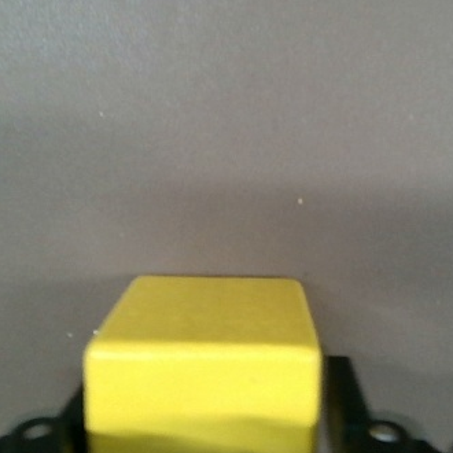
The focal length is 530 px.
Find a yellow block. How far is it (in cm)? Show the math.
Location: (202, 365)
Endpoints: (85, 396), (319, 396)
Size in pixels = 319 − 85 = 234 px
Physical size ≈ 5.0 cm
Distance from the camera = focal length × physical size / size in pixels = 530 × 5.0 / 234 = 11.3 cm
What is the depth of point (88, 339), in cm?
16.3
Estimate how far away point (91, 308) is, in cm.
16.2
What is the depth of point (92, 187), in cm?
15.6
